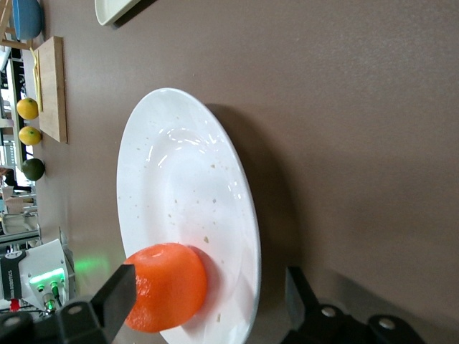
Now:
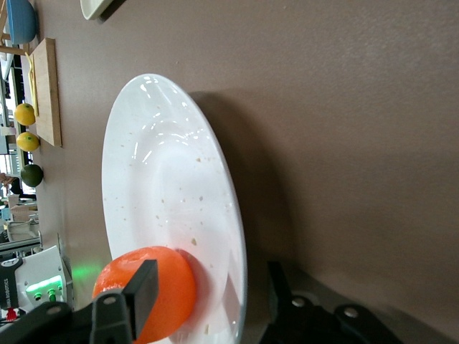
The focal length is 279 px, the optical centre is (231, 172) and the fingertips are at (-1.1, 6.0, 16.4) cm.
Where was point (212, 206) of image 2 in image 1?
[226, 208]
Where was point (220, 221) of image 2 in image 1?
[233, 222]
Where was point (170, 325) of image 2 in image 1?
[183, 314]
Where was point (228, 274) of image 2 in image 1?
[240, 269]
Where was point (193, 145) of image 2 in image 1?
[210, 153]
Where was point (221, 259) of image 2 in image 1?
[232, 256]
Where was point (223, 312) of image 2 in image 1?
[235, 303]
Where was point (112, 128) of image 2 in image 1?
[129, 133]
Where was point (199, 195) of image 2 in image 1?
[213, 197]
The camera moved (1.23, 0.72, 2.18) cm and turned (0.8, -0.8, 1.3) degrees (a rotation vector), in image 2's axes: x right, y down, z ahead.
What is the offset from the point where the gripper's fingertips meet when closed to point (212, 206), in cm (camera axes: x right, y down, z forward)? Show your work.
Match in image 1: (226, 208)
Lens distortion: small
Corrected for the turn = (226, 208) rotated by (-0.8, 0.8, -1.3) degrees = (231, 212)
Disparity in x = 231 − 212 = 19 px
Pixels from centre = 231 − 231 = 0 px
Depth = (focal length × move right − pixels from centre × move ahead) ÷ disparity = (279 × 1.23 − 0 × 2.18) ÷ 19 = (343.17 − 0) ÷ 19 = 343.17 ÷ 19 = 18.1 cm
Right of the camera = (x − centre x) × depth ÷ focal length = (212 − 231) × 18.1 ÷ 279 = -1.2 cm
Down from the camera = (y − centre y) × depth ÷ focal length = (206 − 172) × 18.1 ÷ 279 = 2.2 cm
Offset = (right, down, depth) − fingertips = (-1.2, 2.2, 18.1) − (-1.1, 6.0, 16.4) = (-0.1, -3.8, 1.7) cm
Between the fingers? no
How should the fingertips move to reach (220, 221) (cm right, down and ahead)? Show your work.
Match in image 1: (233, 222)
Lens distortion: small
Corrected for the turn = (233, 222) rotated by (-0.8, 0.8, -1.3) degrees = (238, 226)
Disparity in x = 238 − 220 = 18 px
Pixels from centre = 238 − 231 = 7 px
Depth = (focal length × move right − pixels from centre × move ahead) ÷ disparity = (279 × 1.23 − 7 × 2.18) ÷ 18 = (343.17 − 15.26) ÷ 18 = 327.91 ÷ 18 = 18.2 cm
Right of the camera = (x − centre x) × depth ÷ focal length = (220 − 231) × 18.2 ÷ 279 = -0.7 cm
Down from the camera = (y − centre y) × depth ÷ focal length = (221 − 172) × 18.2 ÷ 279 = 3.2 cm
Offset = (right, down, depth) − fingertips = (-0.7, 3.2, 18.2) − (-1.1, 6.0, 16.4) = (0.4, -2.8, 1.8) cm
Between the fingers? no
